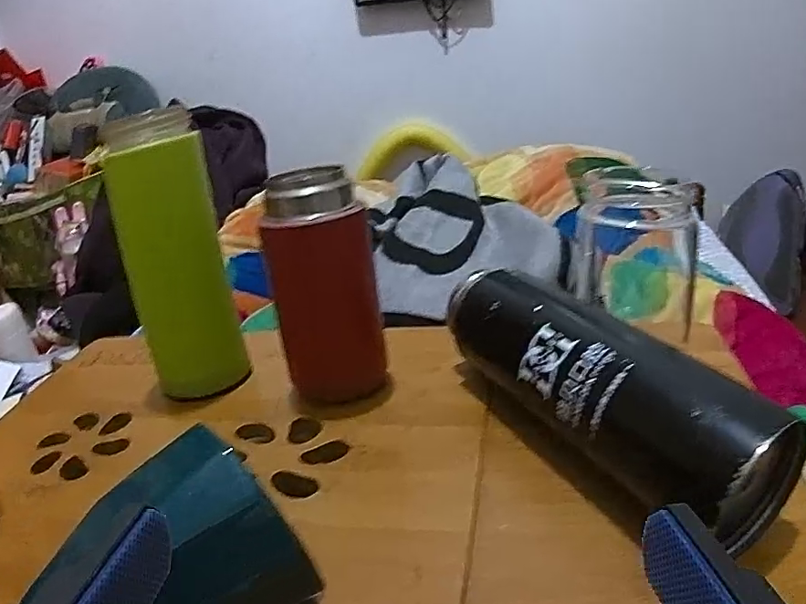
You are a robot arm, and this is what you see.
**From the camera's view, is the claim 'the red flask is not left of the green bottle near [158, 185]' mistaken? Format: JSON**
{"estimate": "no"}

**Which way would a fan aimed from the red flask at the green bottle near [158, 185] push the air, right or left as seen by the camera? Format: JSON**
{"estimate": "left"}

